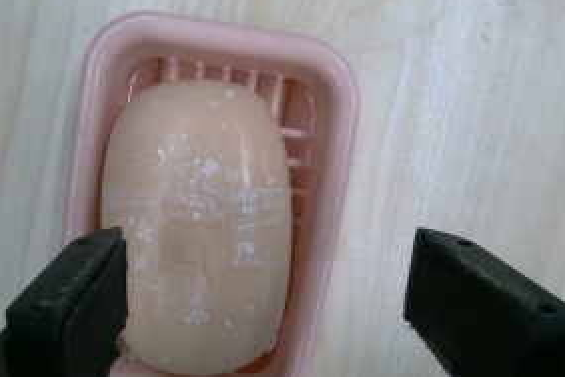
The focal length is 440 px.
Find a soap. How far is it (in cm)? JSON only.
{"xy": [198, 224], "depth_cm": 11.9}
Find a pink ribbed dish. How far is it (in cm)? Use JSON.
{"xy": [336, 118], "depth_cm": 12.7}
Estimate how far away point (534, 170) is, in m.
0.162
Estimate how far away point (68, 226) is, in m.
0.134
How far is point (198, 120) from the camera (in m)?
0.117
